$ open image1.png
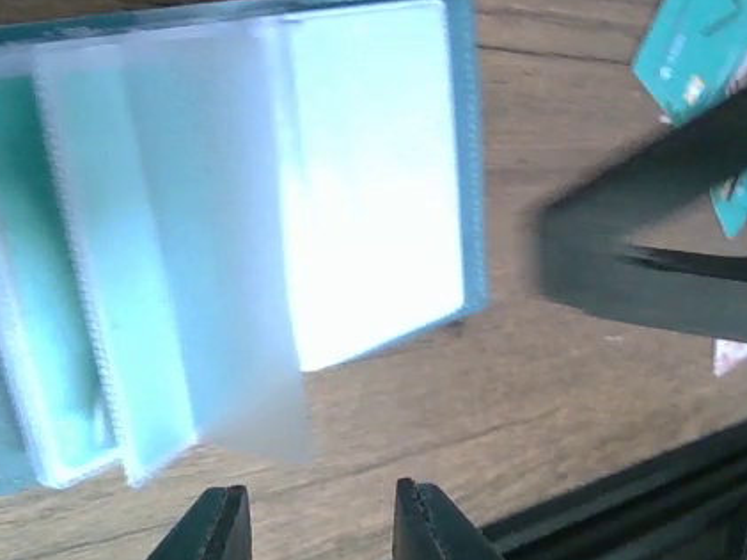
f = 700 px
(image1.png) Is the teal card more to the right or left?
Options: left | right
right
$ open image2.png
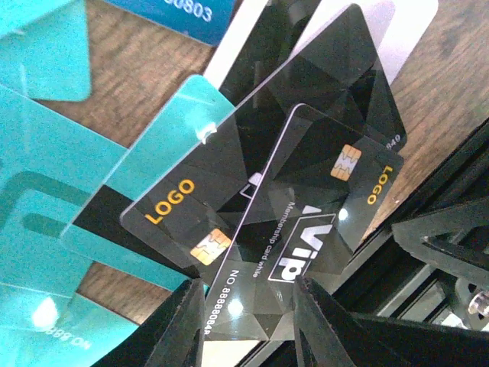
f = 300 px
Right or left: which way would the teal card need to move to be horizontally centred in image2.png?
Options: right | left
right
